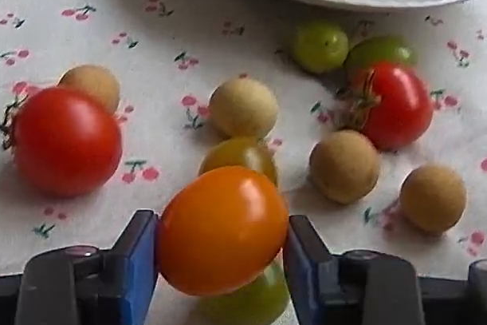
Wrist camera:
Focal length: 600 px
**Question:** In image coordinates where x increases rightward, what sign, negative or positive, does the horizontal displacement from the red tomato near (68, 144) to the orange tomato near (222, 227) have?
**Answer:** positive

**Question:** If this photo were flipped top to bottom, which half would the red tomato near (68, 144) appear in, left or right?
**Answer:** left

